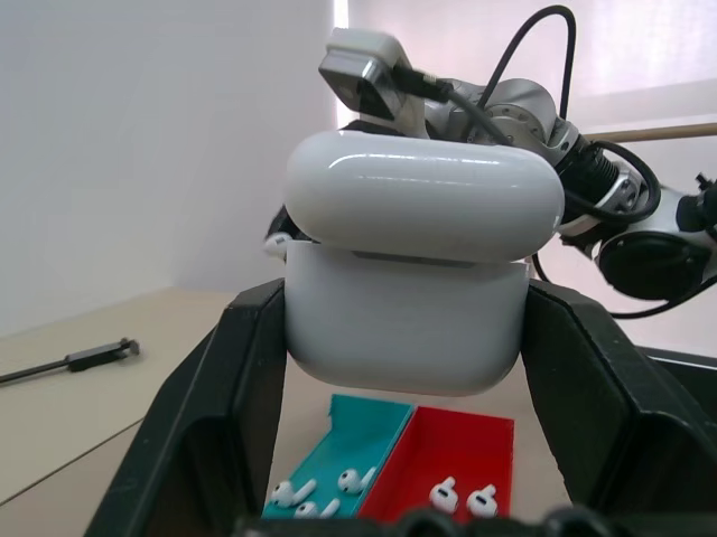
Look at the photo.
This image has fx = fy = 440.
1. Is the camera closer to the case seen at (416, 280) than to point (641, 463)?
nope
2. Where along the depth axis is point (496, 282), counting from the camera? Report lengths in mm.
88 millimetres
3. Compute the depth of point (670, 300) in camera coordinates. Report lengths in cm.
34.1 centimetres
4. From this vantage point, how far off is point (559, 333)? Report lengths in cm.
7.9 centimetres
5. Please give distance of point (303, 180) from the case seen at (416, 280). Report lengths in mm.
30 millimetres
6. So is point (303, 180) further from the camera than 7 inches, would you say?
nope
